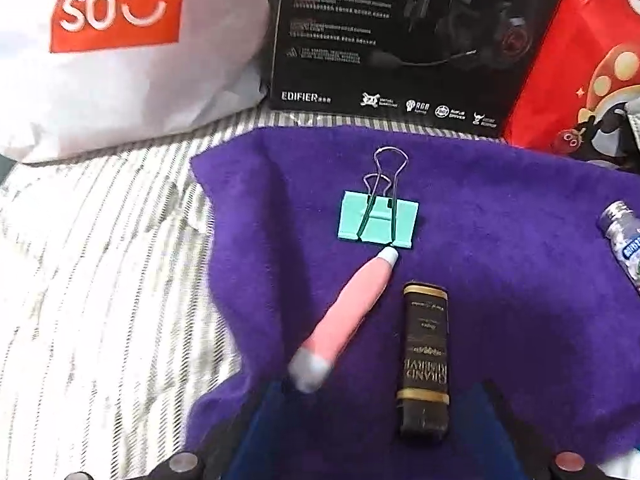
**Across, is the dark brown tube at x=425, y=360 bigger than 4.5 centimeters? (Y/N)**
N

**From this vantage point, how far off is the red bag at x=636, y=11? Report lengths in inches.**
Approximately 8.0 inches.

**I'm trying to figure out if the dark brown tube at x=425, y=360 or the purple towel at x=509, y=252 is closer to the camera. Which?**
The nearer one is the dark brown tube.

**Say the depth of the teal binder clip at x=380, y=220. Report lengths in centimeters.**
Estimated at 21.1 centimeters.

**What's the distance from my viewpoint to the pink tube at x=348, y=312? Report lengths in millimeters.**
174 millimeters.

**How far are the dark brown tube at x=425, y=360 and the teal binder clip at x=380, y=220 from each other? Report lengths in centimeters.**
Straight line: 8.2 centimeters.

